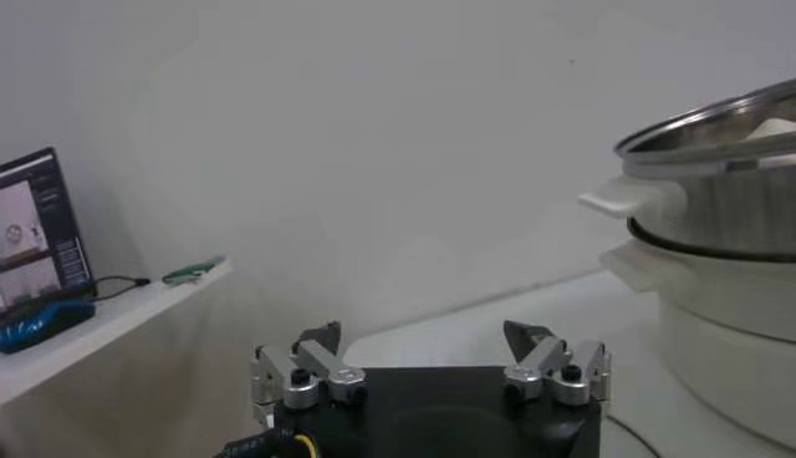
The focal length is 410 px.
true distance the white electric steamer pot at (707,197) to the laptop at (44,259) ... 90 cm
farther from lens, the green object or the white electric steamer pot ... the green object
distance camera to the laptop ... 68 cm
